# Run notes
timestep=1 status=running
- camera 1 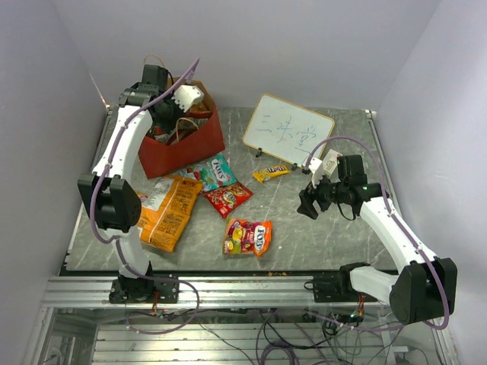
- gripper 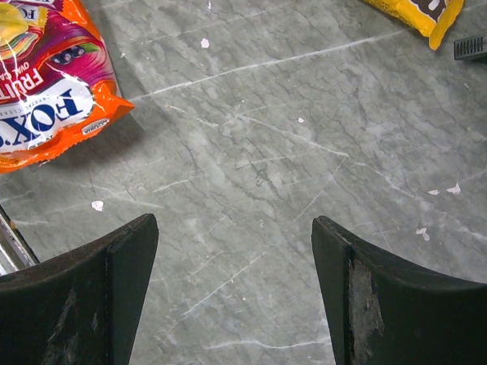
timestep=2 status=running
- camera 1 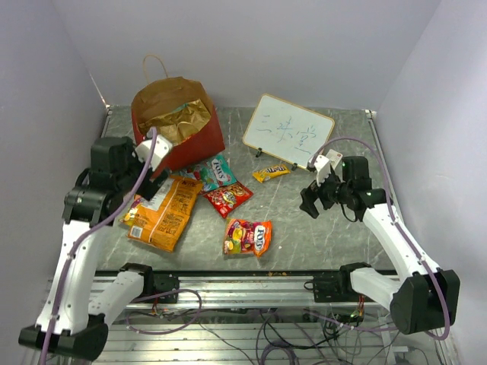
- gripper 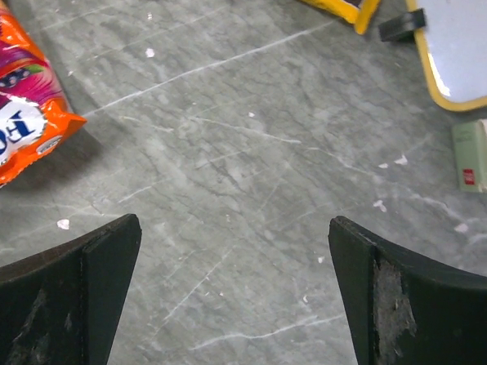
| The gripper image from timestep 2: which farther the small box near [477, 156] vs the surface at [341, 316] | surface at [341, 316] |
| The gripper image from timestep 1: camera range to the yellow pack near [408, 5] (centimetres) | 21.2 |
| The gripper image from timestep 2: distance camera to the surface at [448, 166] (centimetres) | 26.7 |
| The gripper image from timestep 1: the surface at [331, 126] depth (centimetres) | 25.2 |
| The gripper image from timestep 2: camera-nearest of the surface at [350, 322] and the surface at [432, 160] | surface at [350, 322] |
